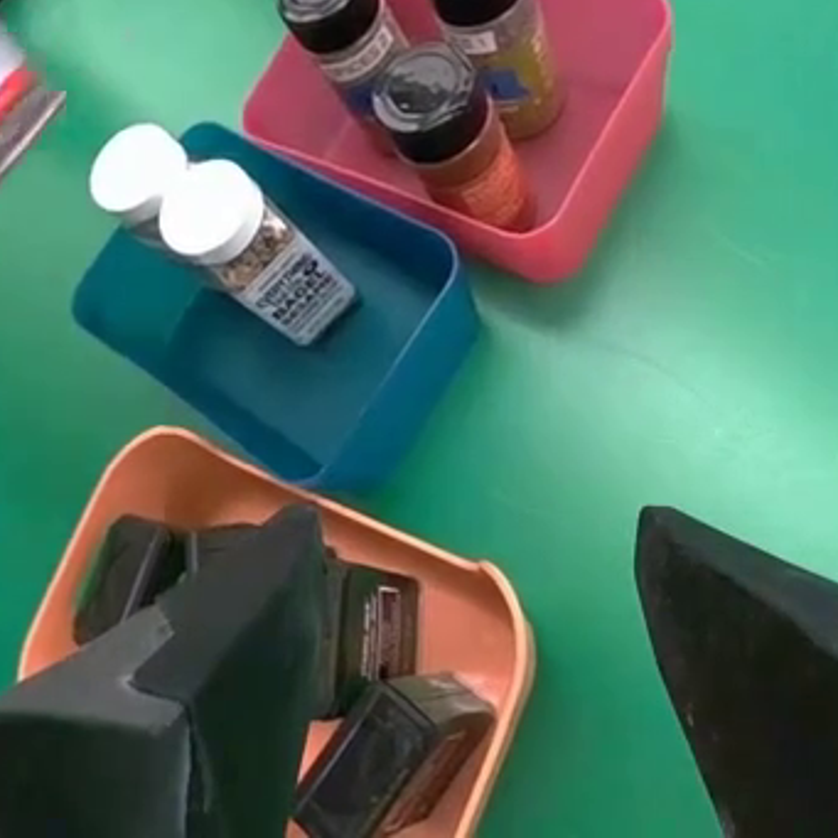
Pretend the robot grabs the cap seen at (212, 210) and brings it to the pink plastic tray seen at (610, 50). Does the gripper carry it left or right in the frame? Right.
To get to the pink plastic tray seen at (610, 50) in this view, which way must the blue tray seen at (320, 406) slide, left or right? Right.
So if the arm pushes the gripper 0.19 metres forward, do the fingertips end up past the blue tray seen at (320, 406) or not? No.
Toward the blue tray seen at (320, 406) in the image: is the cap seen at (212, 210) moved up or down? Down.
